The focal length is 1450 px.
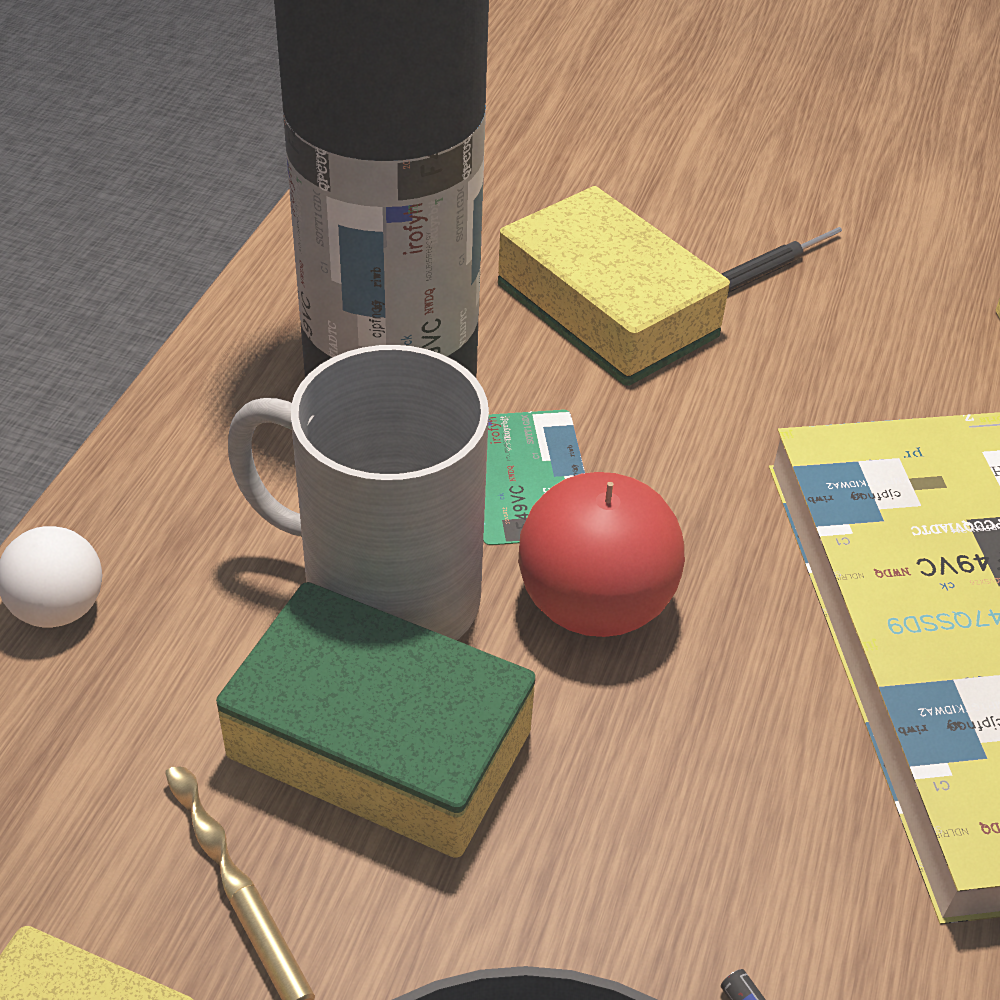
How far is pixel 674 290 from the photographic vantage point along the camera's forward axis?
73.6 centimetres

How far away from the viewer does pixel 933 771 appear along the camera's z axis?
0.557 m

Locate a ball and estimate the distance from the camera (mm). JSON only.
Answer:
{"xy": [49, 576], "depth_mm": 593}

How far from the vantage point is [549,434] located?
2.342ft

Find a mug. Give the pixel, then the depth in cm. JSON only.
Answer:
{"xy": [375, 518], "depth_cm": 55.1}

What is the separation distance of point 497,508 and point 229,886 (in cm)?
22.3

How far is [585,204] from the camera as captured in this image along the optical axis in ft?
2.575

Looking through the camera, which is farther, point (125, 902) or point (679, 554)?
point (679, 554)

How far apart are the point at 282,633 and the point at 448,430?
109 mm

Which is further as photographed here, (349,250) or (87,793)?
(349,250)

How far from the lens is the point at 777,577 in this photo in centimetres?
65.6

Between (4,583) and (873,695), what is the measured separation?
36.0cm

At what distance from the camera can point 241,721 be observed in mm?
554

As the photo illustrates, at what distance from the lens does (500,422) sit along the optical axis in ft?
2.357

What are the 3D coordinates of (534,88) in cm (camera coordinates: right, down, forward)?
(2.2, -26.6, 93.6)

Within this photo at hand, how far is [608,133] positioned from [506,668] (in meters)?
0.451

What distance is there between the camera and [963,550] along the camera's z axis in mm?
637

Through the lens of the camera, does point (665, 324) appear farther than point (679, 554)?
Yes

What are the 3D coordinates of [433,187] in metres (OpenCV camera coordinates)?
(-0.028, -0.133, 0.617)
